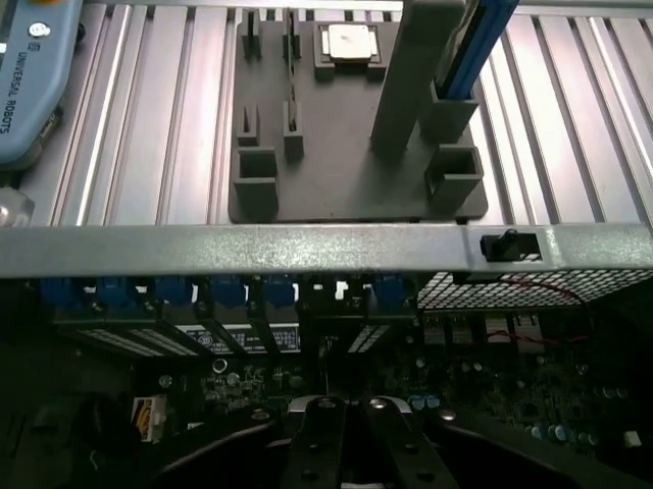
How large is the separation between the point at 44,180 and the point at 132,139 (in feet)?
0.249

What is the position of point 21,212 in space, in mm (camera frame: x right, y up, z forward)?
(-126, 15, 164)

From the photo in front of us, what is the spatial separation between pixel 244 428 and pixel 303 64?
354 mm

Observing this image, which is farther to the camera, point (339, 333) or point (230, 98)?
point (230, 98)

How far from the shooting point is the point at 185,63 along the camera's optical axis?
1.244 ft

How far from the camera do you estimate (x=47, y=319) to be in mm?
155

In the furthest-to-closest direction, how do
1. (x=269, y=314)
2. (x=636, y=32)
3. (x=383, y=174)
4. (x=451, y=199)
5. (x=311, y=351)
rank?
(x=636, y=32) → (x=383, y=174) → (x=451, y=199) → (x=311, y=351) → (x=269, y=314)

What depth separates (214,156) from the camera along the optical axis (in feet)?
1.118

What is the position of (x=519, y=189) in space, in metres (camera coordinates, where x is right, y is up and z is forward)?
(0.166, 0.051, 0.341)

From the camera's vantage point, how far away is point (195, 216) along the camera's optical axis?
0.316 meters

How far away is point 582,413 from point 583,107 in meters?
0.285

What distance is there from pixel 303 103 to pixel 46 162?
221mm

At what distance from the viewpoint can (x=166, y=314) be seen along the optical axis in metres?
0.161

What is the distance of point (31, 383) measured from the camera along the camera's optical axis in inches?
6.05

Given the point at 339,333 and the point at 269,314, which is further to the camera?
the point at 339,333

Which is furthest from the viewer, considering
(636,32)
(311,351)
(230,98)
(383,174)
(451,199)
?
(636,32)

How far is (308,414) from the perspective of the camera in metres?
0.105

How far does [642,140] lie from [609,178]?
6.2 cm

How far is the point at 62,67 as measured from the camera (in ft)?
1.098

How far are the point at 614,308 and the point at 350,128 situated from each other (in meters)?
0.236

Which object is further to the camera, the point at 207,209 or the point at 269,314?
the point at 207,209

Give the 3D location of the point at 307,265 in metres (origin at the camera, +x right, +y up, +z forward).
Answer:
(-0.006, -0.005, 0.123)

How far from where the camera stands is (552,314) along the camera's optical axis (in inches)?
10.34
